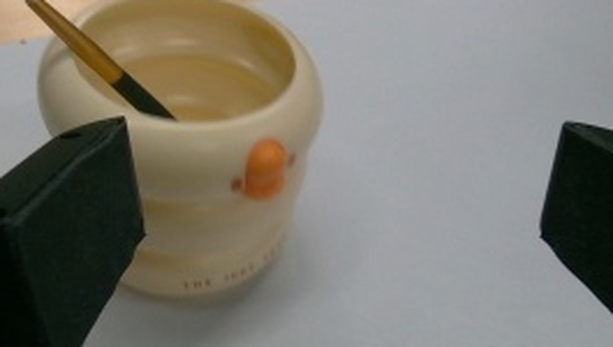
> Tell me how far into the scene the spot at (519, 75) sits, measured from the camera.
0.41 meters
> the depth at the spot at (556, 264)?
0.28 meters
> Could you work out the distance between the spot at (112, 19) and the spot at (556, 264)?
0.26 meters
> Estimate the camera's range to the spot at (484, 325).
0.24 meters
> Let me know the depth of the spot at (213, 283).
0.21 meters
> What's the spatial distance between the spot at (514, 105) and the spot at (269, 114)?
0.27 meters
> Can you tell how far the spot at (514, 105) is from the camera?
0.38 meters
